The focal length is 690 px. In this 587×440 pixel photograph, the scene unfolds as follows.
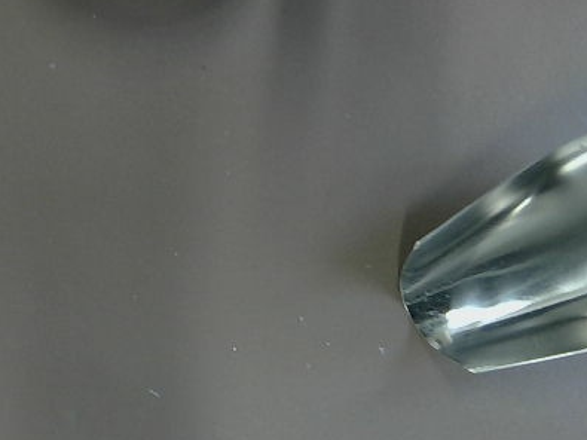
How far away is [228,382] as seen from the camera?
0.352 metres

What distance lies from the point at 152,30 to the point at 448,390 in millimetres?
240

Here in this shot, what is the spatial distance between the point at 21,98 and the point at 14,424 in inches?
6.61

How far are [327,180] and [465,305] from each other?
9.2cm

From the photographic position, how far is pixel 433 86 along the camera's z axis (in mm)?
362

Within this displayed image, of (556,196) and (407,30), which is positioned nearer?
(556,196)

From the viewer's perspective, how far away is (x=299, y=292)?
0.355 meters

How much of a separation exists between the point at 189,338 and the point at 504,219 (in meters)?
0.166

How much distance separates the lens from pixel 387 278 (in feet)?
1.178

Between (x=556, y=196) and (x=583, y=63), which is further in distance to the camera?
(x=583, y=63)

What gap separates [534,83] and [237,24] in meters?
0.157

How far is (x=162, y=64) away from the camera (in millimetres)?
351

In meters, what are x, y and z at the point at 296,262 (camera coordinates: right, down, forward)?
(0.001, 0.022, 0.355)

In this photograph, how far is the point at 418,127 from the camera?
1.185 ft

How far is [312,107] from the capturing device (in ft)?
1.171

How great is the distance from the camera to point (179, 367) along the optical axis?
1.149 ft

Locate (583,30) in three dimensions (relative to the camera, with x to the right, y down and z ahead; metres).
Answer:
(0.149, -0.098, 0.368)

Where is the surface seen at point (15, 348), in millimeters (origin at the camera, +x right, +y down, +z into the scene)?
(-143, 66, 344)

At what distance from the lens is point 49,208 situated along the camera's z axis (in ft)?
1.134

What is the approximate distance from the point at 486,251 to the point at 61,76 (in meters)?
0.230

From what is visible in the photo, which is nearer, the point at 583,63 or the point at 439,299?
the point at 439,299
